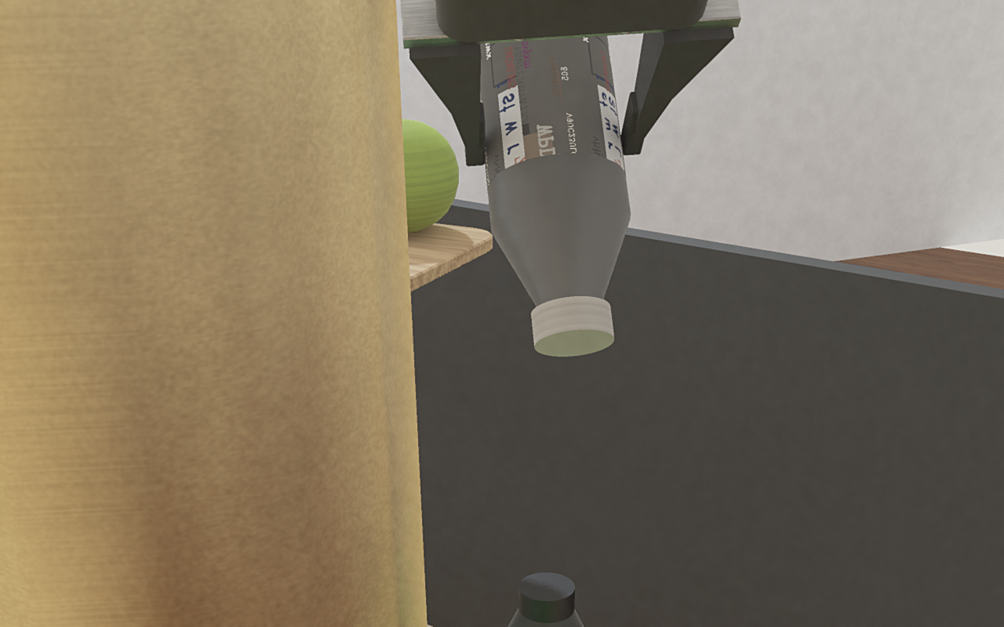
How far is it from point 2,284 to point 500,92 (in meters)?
0.354

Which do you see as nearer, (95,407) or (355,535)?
(95,407)

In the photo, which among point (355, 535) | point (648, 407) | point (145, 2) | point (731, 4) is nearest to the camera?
point (145, 2)

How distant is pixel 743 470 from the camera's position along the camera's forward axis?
941 millimetres

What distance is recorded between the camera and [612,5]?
387mm

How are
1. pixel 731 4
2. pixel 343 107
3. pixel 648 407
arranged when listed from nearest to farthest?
1. pixel 343 107
2. pixel 731 4
3. pixel 648 407

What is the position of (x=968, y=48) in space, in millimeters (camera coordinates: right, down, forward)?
(1707, -969, 4652)

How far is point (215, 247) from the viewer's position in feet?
0.510

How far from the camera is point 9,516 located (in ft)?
0.535

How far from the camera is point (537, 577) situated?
68.5cm

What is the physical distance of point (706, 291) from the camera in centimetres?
92.2

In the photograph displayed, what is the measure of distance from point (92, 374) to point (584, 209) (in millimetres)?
326

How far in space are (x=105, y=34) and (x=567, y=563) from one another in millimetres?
961

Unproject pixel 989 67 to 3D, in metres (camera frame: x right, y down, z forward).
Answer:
(1.809, -0.912, 4.717)

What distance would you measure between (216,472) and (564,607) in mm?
522

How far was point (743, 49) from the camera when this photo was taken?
168.13 inches

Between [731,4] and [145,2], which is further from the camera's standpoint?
[731,4]

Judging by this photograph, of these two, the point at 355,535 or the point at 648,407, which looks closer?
the point at 355,535

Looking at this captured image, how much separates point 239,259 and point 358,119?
0.025 metres

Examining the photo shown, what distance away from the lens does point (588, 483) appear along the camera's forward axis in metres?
1.031

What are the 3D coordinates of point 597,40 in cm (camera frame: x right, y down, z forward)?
(3.8, -10.8, 50.0)

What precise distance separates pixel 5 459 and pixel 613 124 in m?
0.360

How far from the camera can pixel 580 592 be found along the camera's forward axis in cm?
106.6
